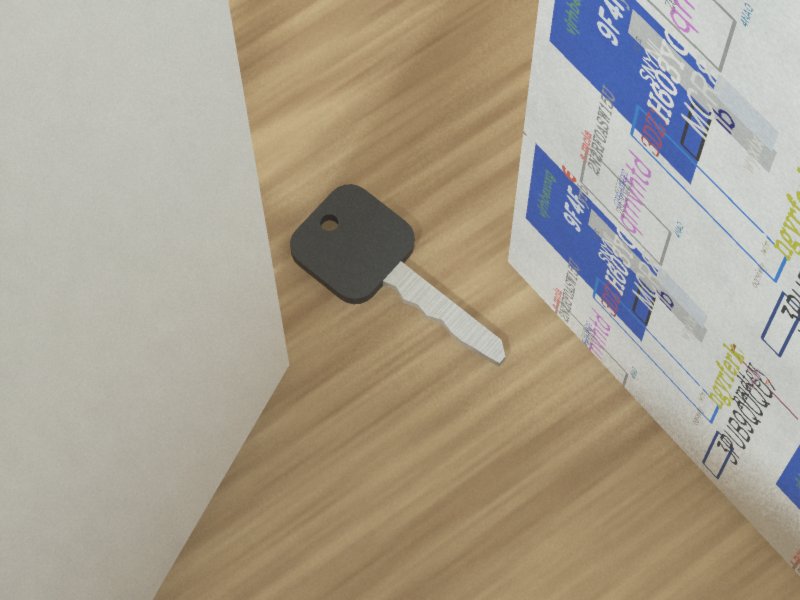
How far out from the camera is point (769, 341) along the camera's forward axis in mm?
337

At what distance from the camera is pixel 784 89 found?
0.275m

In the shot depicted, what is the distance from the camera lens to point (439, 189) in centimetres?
43.6

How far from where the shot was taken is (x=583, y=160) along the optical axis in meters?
0.355

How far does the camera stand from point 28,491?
0.965 feet

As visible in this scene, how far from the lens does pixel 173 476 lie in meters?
0.370

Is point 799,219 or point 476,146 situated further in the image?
point 476,146

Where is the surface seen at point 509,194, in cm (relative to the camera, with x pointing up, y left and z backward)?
(2.3, -2.4, -43.6)

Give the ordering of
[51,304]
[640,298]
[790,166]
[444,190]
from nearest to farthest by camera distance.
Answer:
[51,304] → [790,166] → [640,298] → [444,190]

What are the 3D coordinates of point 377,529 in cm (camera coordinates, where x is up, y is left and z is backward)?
(-4.8, 0.5, -40.8)

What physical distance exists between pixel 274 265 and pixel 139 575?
82mm

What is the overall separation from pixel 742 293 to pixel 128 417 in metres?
0.106

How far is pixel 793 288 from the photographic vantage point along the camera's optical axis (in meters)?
0.315

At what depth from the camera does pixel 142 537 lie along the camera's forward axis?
0.369 m

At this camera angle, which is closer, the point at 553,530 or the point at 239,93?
the point at 239,93

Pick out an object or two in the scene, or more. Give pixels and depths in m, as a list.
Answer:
- key (378, 262): 0.426 m

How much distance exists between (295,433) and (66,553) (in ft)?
0.313

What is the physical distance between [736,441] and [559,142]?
0.234 ft
